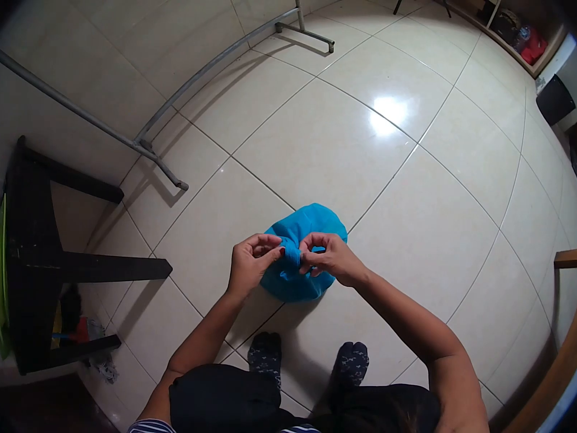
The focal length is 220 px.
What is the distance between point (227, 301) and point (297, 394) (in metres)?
0.42

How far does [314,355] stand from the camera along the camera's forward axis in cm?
49.2

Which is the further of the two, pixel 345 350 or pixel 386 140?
pixel 386 140

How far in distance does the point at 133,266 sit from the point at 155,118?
0.66 meters

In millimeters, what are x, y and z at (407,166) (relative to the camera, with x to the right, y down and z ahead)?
(336, -142, 553)

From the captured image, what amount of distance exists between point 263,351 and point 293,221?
1.149ft

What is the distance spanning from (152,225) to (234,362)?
60.4 cm

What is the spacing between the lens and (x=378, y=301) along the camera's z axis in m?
0.30

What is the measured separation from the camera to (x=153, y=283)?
0.59 meters

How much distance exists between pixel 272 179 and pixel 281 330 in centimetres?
40.0

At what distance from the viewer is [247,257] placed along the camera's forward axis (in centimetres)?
34.2

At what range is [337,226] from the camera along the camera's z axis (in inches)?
18.29

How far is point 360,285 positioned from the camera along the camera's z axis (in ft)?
1.04

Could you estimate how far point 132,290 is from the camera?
69.5cm

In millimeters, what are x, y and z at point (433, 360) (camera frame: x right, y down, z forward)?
(222, 216, 229)

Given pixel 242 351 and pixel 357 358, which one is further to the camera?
pixel 242 351

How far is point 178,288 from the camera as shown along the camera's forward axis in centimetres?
57.7

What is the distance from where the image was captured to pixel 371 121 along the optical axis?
587 millimetres

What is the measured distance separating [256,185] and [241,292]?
13.71 inches

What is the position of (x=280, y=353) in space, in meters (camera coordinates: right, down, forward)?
(-0.020, 0.352, 0.491)

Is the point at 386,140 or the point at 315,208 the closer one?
the point at 315,208
